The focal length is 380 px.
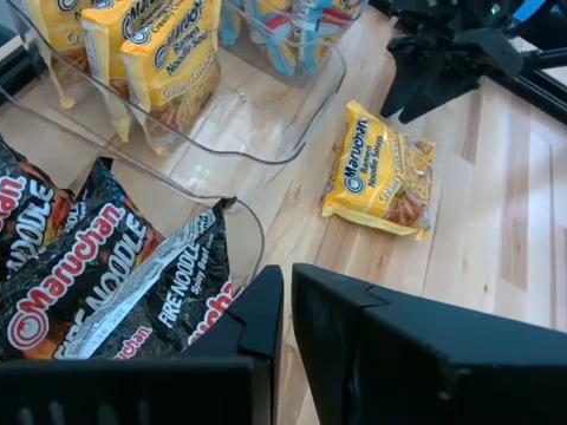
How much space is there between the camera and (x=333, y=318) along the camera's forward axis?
0.07m

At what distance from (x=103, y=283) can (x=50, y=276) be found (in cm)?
3.1

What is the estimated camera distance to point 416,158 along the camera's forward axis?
1.471ft

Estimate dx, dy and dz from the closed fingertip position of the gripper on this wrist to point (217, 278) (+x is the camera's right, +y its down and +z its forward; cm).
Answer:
(-3.7, 1.6, 10.0)

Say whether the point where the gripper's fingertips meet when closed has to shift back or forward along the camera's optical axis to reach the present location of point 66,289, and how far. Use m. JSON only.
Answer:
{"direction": "forward", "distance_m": 0.104}

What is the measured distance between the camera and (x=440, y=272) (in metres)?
0.44

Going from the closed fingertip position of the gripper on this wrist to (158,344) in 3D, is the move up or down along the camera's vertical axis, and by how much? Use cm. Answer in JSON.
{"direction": "down", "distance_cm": 4.5}

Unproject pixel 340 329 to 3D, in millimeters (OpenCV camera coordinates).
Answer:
(10, 21, 70)

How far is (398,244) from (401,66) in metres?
0.21

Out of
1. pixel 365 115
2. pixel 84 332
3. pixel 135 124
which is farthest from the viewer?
pixel 365 115

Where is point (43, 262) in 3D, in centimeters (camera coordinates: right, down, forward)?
(-13.9, 2.9, 20.8)

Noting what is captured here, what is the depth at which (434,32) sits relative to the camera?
42.5 cm

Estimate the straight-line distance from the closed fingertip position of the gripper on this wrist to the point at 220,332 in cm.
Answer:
4.6

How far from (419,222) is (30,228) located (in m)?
0.35

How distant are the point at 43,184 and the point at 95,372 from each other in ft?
0.81

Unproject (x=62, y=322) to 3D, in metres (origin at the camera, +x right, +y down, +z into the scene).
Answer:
(-0.133, 0.066, 0.217)

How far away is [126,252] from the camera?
241 millimetres

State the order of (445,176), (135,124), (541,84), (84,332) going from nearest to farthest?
(84,332) < (135,124) < (445,176) < (541,84)

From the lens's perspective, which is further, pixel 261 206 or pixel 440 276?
pixel 440 276

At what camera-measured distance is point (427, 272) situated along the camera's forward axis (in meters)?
0.43

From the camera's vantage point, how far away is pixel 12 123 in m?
0.33

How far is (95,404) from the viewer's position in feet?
0.11

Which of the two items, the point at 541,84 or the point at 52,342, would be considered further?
the point at 541,84

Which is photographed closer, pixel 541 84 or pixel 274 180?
pixel 274 180

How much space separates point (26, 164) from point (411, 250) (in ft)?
1.23

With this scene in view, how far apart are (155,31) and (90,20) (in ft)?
0.15

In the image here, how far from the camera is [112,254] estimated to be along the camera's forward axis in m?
0.23
